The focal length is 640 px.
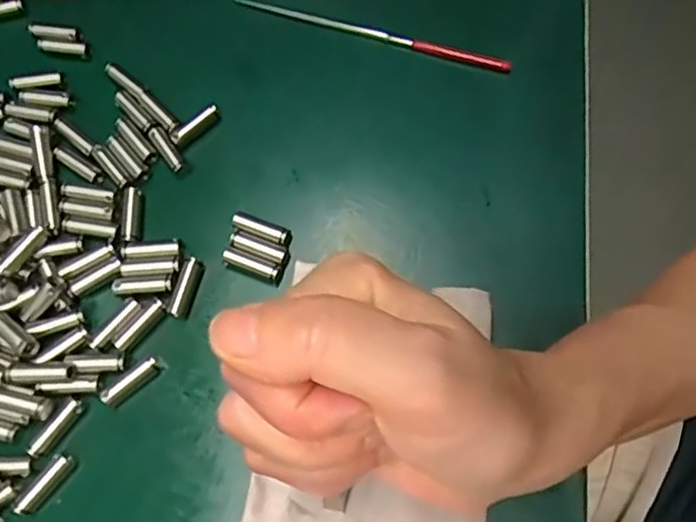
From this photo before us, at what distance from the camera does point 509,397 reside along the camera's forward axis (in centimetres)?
15.7

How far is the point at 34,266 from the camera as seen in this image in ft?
0.90

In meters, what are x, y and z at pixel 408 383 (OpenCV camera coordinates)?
(0.013, 0.027, 0.142)

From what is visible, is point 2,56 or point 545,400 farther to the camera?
point 2,56

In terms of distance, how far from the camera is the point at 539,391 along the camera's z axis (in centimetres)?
17.0

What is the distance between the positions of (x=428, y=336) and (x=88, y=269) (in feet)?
0.58

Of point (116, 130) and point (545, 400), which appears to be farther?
point (116, 130)

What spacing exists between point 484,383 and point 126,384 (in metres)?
0.16

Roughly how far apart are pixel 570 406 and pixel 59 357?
0.641 feet

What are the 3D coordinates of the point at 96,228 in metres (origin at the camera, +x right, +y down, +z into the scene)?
(-0.108, -0.014, 0.276)

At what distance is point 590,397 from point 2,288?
22.7 cm

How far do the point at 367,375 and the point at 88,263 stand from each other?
0.568 ft

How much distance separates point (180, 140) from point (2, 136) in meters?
0.08

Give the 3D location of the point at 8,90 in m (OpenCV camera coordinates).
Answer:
(-0.160, -0.080, 0.303)

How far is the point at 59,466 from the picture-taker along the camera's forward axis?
247 millimetres

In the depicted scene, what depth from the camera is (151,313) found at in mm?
262

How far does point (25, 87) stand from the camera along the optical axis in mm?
302

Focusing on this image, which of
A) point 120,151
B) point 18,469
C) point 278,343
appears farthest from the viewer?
point 120,151

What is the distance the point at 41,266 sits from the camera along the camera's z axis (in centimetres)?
27.3

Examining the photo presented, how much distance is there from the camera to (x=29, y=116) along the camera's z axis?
29.6 cm

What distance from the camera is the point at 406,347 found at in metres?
0.14

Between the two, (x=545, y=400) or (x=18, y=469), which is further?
(x=18, y=469)

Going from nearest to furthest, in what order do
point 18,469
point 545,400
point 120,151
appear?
1. point 545,400
2. point 18,469
3. point 120,151
